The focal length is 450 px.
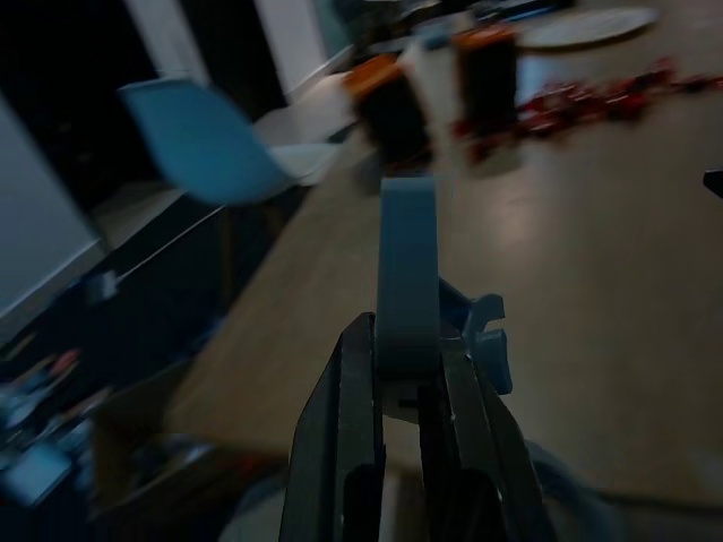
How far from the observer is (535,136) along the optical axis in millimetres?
436

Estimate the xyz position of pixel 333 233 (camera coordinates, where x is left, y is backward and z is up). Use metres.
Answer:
(0.024, -0.386, 0.032)

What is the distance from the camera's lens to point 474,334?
12.0 cm

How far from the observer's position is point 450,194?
0.392 m

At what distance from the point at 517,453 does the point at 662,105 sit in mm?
474

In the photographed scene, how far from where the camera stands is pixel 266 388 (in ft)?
0.887

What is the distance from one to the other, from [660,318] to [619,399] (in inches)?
2.31

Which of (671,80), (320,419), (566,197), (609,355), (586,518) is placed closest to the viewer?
(320,419)

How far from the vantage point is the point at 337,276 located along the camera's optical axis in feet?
1.107

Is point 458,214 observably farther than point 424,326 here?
Yes

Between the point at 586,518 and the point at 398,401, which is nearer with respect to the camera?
the point at 398,401

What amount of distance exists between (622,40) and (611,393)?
0.574 meters

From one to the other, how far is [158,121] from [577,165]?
2.954 ft

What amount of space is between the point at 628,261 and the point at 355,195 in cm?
24.0

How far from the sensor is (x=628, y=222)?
0.993 ft

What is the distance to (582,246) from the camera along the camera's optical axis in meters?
0.297

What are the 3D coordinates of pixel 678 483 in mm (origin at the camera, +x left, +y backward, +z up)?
(-125, -177, -84)

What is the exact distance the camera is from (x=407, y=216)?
89mm

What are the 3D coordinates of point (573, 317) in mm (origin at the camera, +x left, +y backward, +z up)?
(-119, -253, -26)

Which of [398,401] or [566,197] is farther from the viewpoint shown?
[566,197]

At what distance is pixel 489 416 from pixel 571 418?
0.162 metres

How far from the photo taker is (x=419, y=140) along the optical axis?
1.463ft

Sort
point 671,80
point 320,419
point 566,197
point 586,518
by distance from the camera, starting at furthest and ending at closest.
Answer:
point 671,80
point 566,197
point 586,518
point 320,419
